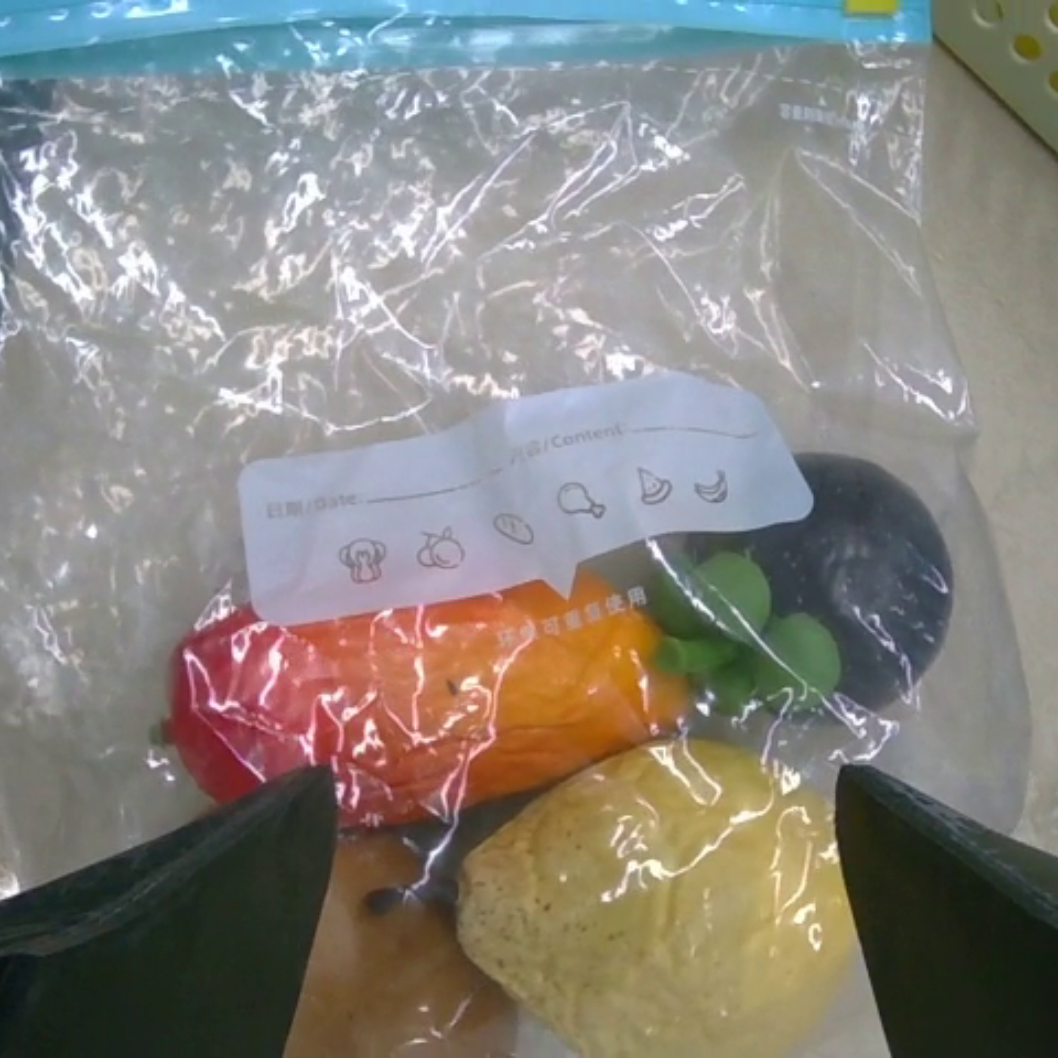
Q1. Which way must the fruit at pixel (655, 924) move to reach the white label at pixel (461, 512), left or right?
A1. Left.

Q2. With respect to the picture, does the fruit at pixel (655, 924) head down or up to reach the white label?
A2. Up.

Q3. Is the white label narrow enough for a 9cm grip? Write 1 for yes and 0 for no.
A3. 1

